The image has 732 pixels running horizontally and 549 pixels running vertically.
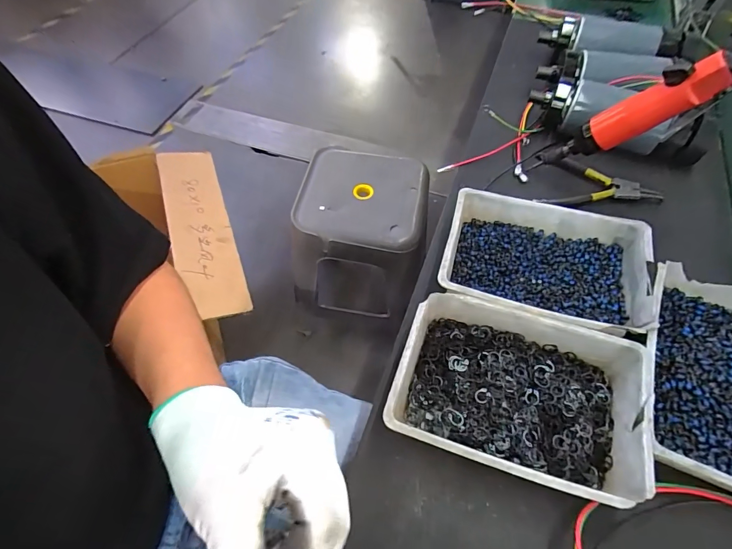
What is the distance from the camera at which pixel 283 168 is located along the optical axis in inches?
67.18

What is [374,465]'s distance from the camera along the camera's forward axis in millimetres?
350

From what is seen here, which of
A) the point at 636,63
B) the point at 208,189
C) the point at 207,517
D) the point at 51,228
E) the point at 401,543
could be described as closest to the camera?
the point at 207,517

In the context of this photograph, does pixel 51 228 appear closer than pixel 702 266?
Yes

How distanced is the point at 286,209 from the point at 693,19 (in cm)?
130.3

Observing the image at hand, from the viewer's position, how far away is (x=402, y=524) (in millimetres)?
326

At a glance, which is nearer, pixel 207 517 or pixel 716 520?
pixel 207 517

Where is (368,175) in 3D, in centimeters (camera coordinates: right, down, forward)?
(0.7, -24.4, 96.6)

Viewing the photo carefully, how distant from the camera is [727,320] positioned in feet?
1.33

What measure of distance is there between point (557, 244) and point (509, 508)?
288mm

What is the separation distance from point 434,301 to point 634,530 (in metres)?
0.25

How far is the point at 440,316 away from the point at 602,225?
0.22 meters

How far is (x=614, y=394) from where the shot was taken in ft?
1.19

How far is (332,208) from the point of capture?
0.90 meters

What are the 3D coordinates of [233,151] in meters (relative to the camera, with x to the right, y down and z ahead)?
(-0.600, -0.560, 1.776)

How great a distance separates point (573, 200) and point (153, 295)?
504mm

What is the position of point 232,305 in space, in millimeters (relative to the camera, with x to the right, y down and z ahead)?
(-311, 73, 915)

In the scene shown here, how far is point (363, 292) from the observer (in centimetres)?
143.7

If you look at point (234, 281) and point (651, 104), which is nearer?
point (651, 104)

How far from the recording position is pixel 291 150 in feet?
5.66

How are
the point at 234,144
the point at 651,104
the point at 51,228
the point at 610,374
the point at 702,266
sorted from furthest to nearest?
the point at 234,144 > the point at 702,266 > the point at 651,104 > the point at 610,374 > the point at 51,228

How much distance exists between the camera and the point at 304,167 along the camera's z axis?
5.534 ft

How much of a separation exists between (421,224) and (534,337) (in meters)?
0.53
